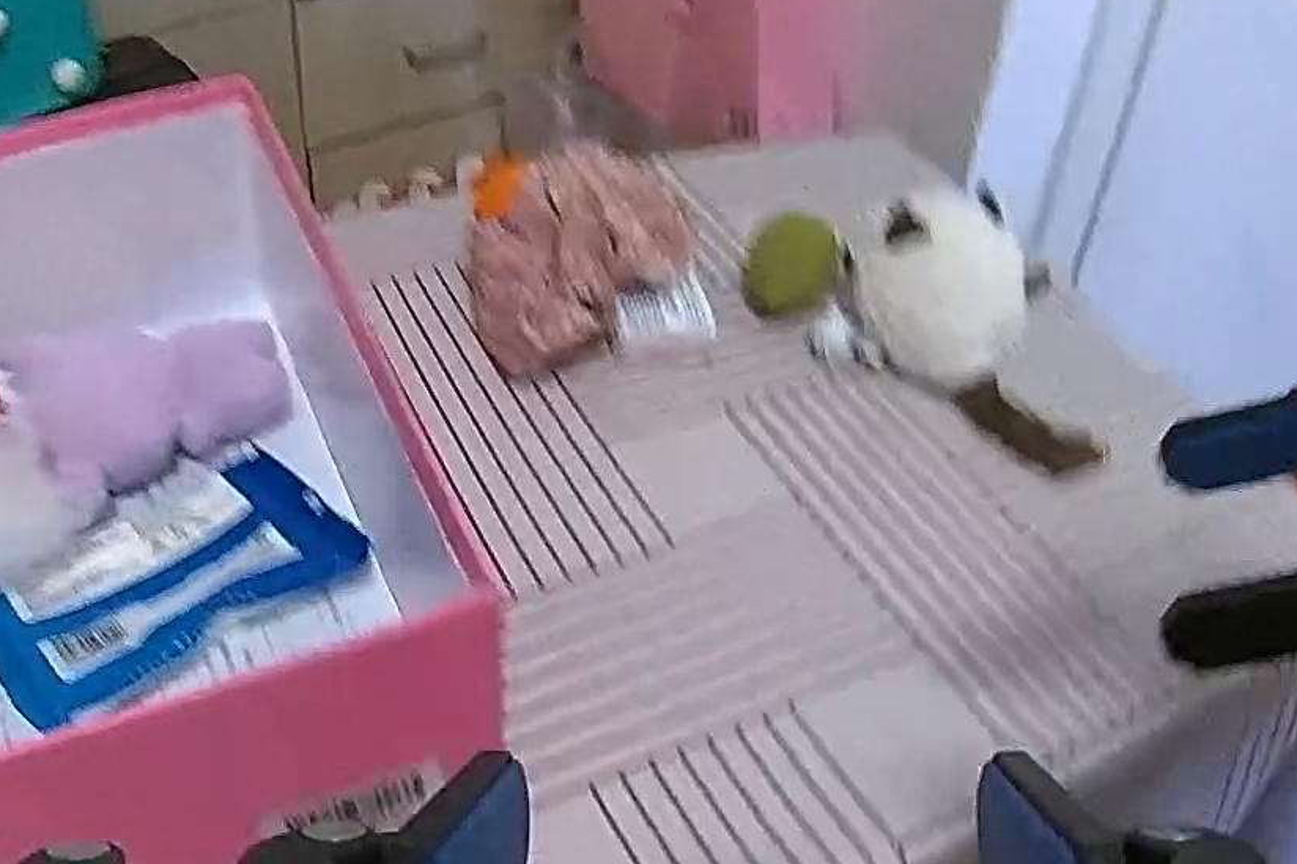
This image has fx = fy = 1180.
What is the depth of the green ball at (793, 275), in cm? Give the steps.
True size ~ 4.9 cm
Edge pixels: (793, 211), (793, 320)
Size in the image = 320 - 211 = 109 px
Distance = focal length * true size / size in the image = 1180 * 4.9 / 109 = 53.0 cm
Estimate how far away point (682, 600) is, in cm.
40.2
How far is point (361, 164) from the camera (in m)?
1.27
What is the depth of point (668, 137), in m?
1.07
